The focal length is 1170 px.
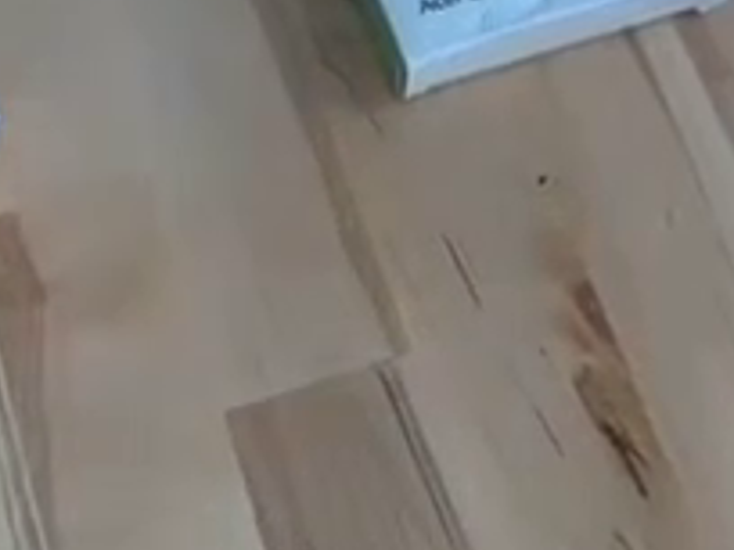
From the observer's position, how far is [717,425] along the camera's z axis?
25.5 centimetres

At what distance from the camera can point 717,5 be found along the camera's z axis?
297 mm

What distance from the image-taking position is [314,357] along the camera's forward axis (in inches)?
10.22

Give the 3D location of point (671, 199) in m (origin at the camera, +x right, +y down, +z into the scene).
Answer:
(0.070, -0.017, 0.277)

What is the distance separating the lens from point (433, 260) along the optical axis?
0.27m

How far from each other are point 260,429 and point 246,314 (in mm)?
27

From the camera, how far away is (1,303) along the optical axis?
26.4 centimetres

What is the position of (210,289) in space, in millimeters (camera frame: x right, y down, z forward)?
(-36, 4, 266)

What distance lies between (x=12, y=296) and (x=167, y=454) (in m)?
0.05

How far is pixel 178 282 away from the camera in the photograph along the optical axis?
0.27 m

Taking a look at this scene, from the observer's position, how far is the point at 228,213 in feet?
0.90

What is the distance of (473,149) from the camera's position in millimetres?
281

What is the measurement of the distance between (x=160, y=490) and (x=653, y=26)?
6.39 inches

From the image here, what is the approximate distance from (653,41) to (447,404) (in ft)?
0.35

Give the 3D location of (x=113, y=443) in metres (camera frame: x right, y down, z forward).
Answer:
(-0.055, 0.037, 0.251)

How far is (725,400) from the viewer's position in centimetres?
25.7

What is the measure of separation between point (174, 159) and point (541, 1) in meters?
0.09
